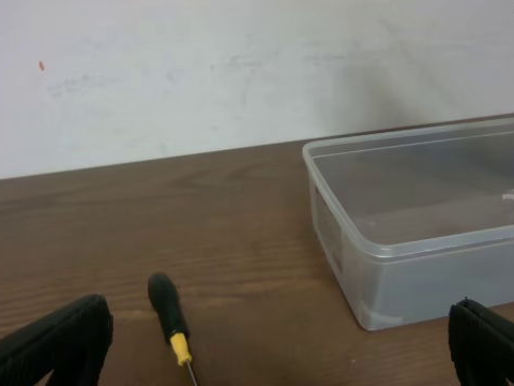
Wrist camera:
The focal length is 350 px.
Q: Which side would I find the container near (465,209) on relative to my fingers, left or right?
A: right
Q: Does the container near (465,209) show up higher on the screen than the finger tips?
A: yes
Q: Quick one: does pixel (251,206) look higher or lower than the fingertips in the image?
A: higher
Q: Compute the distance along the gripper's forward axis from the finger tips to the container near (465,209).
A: 29.8 centimeters
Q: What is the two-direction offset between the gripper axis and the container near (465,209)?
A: 22.3 centimeters to the right / 13.0 centimeters down
